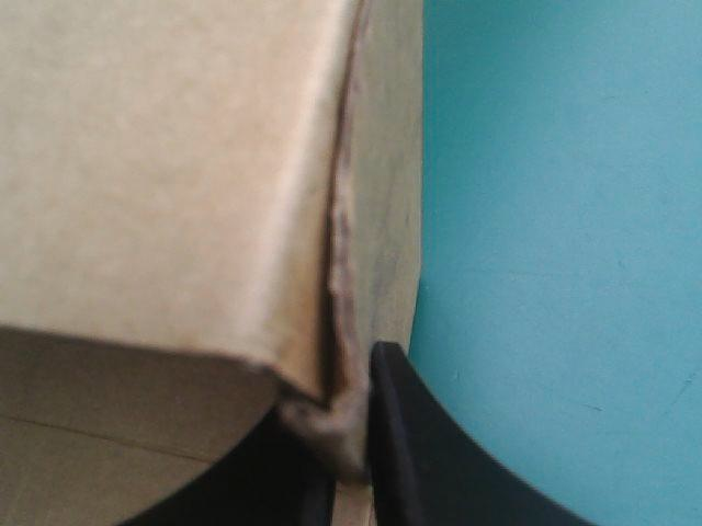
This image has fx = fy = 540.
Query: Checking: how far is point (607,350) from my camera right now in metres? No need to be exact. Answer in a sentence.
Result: Seen from the camera, point (607,350) lies at a depth of 0.23 m.
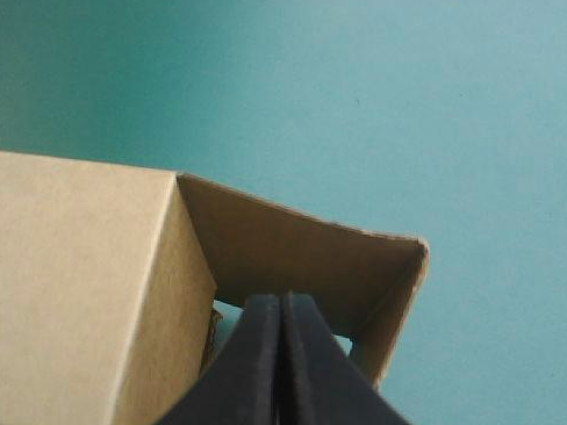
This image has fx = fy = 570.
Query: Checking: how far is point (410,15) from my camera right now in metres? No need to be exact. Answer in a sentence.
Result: Seen from the camera, point (410,15) lies at a depth of 0.54 m.
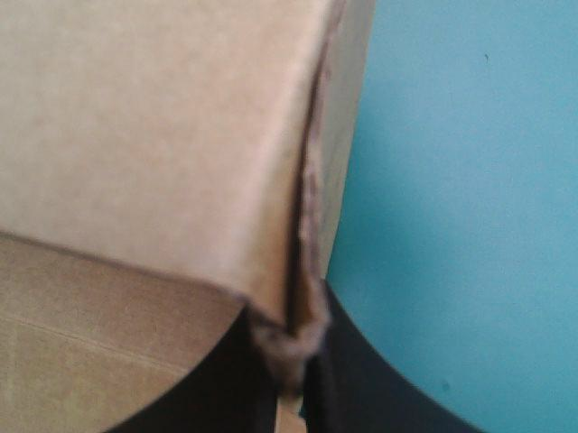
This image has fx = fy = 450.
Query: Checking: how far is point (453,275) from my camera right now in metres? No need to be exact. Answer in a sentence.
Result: Seen from the camera, point (453,275) lies at a depth of 0.24 m.
